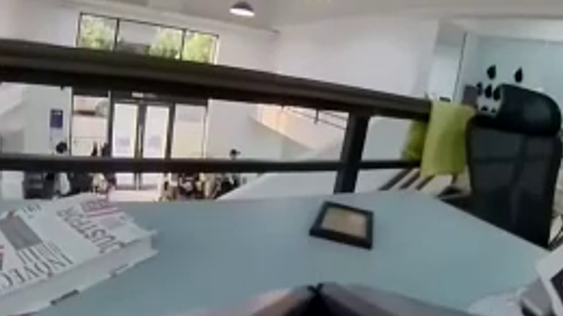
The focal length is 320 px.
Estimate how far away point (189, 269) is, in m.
0.397
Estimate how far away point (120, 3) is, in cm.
523.8
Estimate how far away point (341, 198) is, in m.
0.751
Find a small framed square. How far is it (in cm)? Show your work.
Pixel: (338, 224)
Edges: (318, 218), (372, 231)
Apparent size = sqrt((372 - 318)^2 + (231 - 218)^2) = 56 px
Actual size: about 10.6 cm
Depth = focal length * actual size / apparent size = 320 * 10.6 / 56 = 60.6 cm
